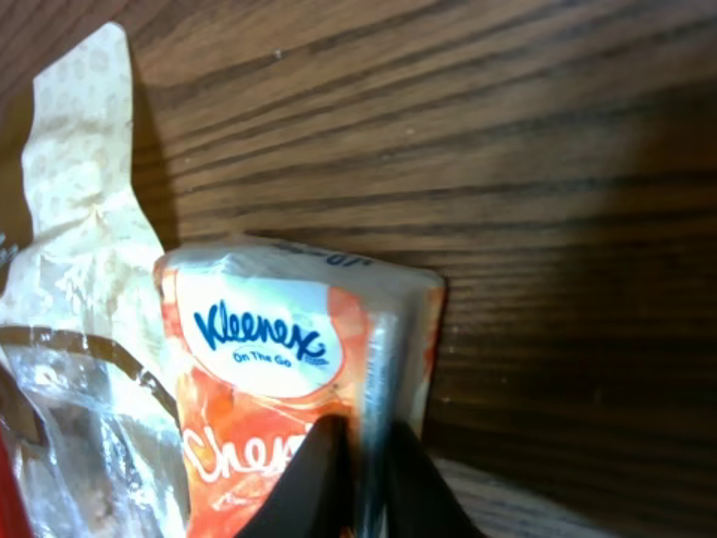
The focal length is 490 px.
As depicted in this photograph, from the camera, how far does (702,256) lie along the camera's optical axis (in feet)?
0.218

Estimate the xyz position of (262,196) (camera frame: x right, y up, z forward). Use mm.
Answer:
(-22, 16, 110)

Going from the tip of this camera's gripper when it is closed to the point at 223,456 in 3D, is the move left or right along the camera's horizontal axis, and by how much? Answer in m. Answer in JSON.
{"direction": "left", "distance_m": 0.029}

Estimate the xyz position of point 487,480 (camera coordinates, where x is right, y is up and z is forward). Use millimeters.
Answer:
(26, -42, 95)

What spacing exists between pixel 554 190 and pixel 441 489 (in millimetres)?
48

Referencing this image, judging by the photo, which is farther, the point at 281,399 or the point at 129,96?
the point at 129,96

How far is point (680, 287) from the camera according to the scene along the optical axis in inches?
2.72

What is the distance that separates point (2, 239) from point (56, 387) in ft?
0.155

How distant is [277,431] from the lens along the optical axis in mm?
87

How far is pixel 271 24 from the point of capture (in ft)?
0.319

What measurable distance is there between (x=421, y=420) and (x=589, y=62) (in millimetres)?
69

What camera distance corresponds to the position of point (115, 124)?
0.123m

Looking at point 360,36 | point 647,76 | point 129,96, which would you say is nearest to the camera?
point 647,76

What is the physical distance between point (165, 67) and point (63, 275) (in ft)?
0.194

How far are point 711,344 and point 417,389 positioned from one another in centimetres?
4.8

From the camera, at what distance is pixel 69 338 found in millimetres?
131

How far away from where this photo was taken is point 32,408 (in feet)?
0.473

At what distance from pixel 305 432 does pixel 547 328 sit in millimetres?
45

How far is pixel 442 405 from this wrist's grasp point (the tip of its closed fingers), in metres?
0.016

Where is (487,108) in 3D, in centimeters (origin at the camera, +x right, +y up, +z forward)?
(2.1, 2.6, 7.8)

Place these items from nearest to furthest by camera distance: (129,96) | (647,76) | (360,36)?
(647,76), (360,36), (129,96)

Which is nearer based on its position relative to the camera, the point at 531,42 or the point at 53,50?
the point at 531,42

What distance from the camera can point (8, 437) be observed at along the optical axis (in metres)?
0.156

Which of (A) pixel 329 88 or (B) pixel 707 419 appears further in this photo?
(A) pixel 329 88

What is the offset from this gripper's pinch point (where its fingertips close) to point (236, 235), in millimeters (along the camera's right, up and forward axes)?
(-31, 42, 22)

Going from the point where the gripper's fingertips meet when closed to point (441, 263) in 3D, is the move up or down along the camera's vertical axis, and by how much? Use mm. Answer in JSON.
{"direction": "up", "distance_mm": 35}

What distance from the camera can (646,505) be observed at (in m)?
0.079
